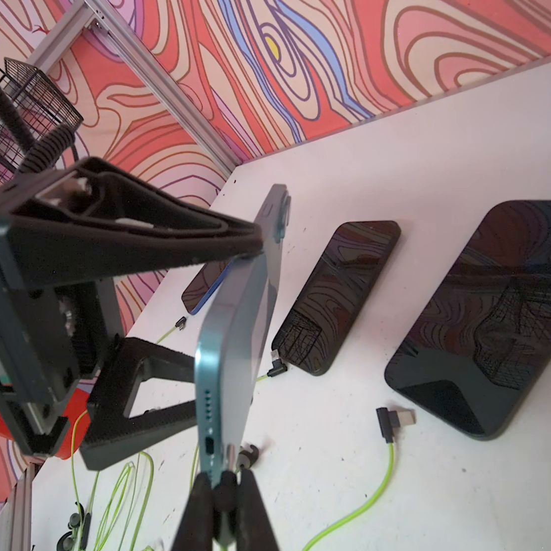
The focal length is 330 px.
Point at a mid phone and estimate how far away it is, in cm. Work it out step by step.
Pixel: (341, 294)
Edges: (295, 365), (374, 221)
Size in the image = √((374 - 295)² + (365 - 221)²) = 164 px
Actual size ≈ 15.1 cm
Depth = focal length × actual size / size in the image = 330 × 15.1 / 164 = 30.4 cm
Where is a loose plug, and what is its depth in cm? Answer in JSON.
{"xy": [389, 421], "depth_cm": 21.6}
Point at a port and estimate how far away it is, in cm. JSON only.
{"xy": [208, 444], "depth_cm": 9.3}
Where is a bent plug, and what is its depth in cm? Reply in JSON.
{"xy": [275, 367], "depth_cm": 31.5}
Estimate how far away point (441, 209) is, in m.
0.285
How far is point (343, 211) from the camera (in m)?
0.381
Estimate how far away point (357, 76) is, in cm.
44.6
